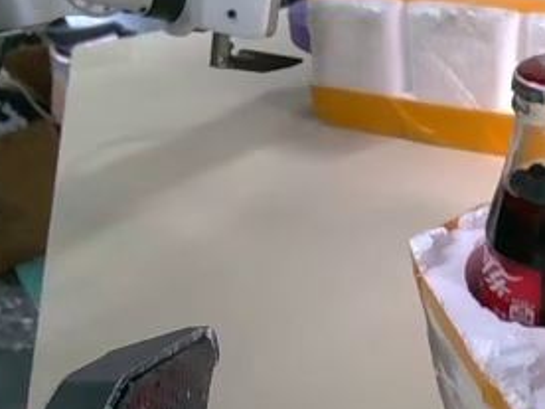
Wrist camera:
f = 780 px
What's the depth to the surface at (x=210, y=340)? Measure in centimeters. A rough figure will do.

10 cm.

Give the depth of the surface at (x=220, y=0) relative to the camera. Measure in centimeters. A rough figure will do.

56 cm.

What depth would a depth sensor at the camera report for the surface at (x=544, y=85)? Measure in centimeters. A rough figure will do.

25 cm.

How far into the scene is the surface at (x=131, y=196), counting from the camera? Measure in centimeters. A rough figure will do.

58 cm.

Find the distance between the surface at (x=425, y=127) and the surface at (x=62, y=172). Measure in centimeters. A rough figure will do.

28 cm.

